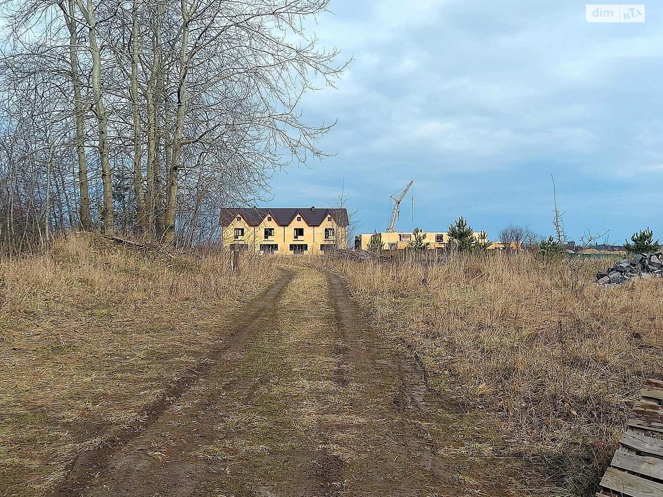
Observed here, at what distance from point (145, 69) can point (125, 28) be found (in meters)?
1.14

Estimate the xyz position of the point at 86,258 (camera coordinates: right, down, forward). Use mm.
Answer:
(-5321, 211, 9961)

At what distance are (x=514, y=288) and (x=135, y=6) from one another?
1192 centimetres

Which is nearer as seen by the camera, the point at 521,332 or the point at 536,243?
the point at 521,332

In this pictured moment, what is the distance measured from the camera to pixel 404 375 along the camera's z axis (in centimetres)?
531

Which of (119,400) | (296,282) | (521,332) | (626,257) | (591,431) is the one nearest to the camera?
(591,431)

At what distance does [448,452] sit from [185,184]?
11607mm

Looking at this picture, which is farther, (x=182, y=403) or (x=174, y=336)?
(x=174, y=336)

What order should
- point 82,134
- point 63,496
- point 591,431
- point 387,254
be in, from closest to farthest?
point 63,496 < point 591,431 < point 82,134 < point 387,254

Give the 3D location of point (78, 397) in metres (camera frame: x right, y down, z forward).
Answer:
(-2.40, 1.42, 4.36)

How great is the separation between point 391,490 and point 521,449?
3.91 feet

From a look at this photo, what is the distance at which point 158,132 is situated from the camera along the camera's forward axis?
12719mm

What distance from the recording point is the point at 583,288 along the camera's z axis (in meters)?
10.4

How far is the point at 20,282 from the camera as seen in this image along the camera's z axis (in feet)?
25.8

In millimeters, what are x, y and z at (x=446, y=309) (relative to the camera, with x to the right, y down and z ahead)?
(2179, 1154, 8664)

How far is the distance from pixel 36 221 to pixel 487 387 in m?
10.4

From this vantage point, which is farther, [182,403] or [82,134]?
[82,134]

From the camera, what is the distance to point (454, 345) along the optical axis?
20.9 feet

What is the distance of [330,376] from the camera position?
16.8 ft

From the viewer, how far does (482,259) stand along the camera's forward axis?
15344 millimetres

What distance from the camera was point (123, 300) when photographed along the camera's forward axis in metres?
8.72

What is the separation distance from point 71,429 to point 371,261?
14.1m

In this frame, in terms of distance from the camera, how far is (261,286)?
13.6 m
